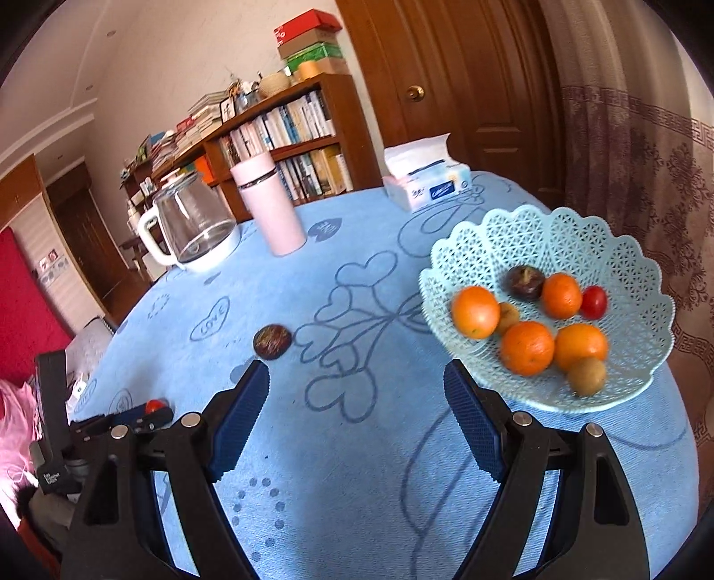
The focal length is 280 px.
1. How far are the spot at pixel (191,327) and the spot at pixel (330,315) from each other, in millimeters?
219 mm
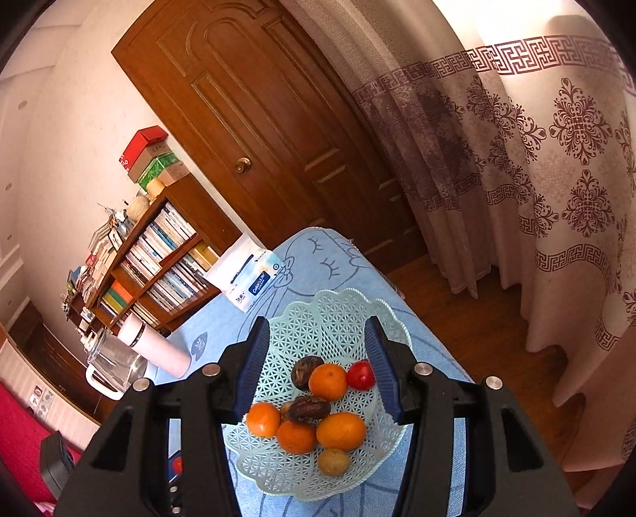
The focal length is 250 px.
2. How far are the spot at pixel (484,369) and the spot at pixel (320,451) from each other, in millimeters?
770 mm
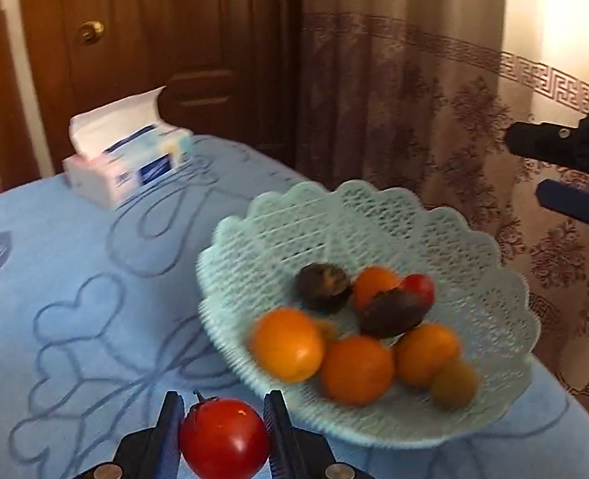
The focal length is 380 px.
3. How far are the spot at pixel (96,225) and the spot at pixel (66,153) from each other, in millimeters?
883 mm
